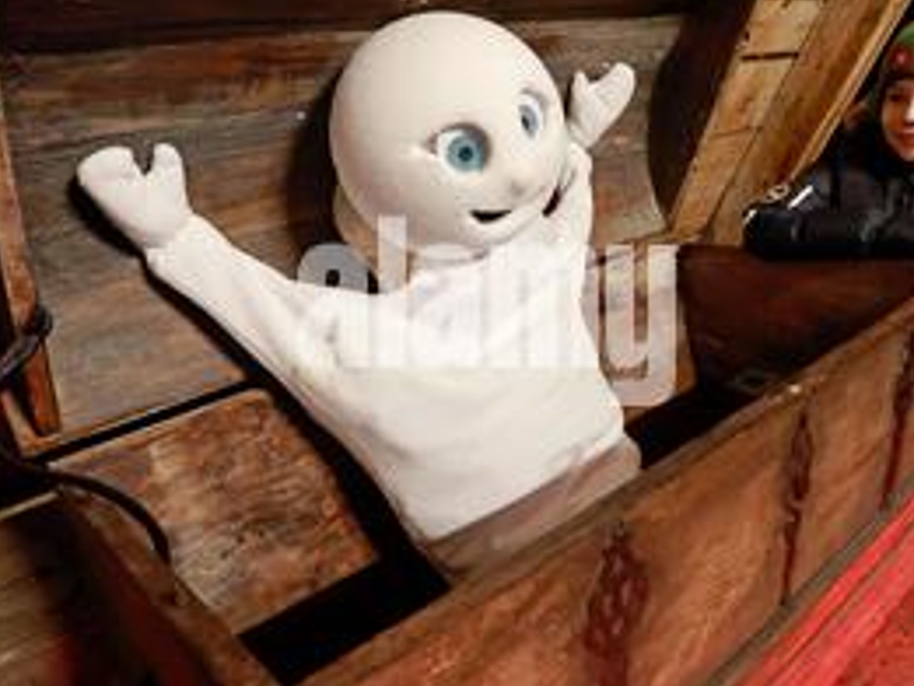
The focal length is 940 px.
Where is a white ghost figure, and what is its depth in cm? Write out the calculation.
Location: (471, 299)
Endpoints: (351, 61), (527, 537)
Span in pixels = √((527 − 351)² + (537 − 61)²) = 507 px
True span ≈ 71.5 cm
Depth = focal length × true span / span in pixels = 940 × 71.5 / 507 = 132.6 cm
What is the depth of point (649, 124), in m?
1.957
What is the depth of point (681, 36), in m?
1.826
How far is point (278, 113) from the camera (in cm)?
139.6
